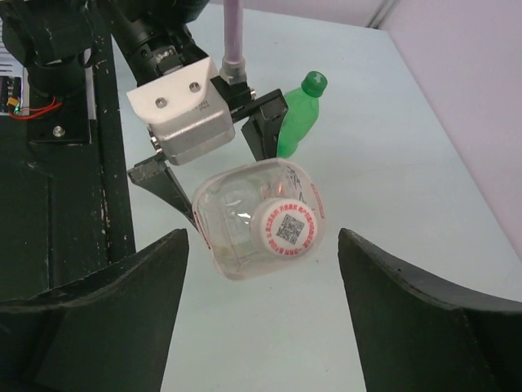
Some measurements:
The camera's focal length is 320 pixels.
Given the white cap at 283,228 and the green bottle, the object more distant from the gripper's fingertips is the green bottle.
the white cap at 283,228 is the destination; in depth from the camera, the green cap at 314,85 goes closer
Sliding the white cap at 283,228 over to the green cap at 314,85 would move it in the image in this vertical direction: up.
